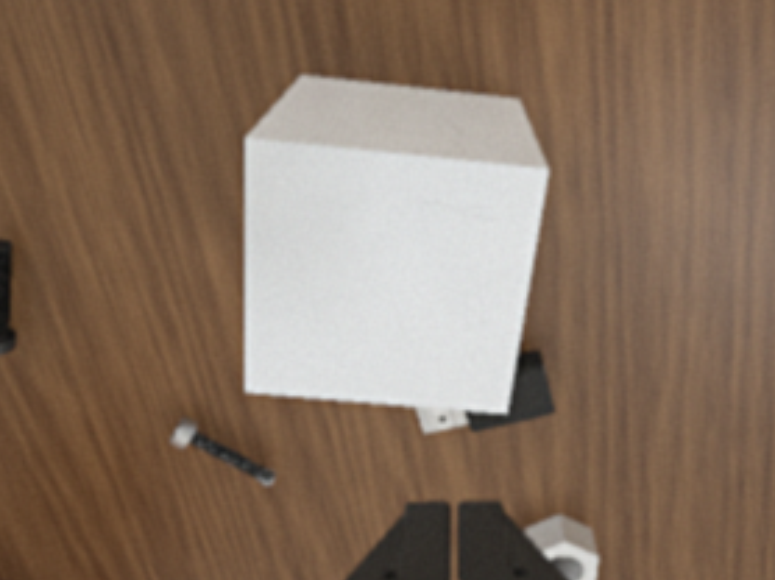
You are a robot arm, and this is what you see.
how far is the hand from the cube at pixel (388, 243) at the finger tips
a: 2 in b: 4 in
a
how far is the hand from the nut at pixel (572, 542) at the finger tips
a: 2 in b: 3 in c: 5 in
c
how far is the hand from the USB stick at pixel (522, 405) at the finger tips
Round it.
4 in
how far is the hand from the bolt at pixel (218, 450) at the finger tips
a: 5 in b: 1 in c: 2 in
a
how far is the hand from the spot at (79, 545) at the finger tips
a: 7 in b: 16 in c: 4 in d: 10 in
a
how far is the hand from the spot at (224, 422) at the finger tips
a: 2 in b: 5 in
b
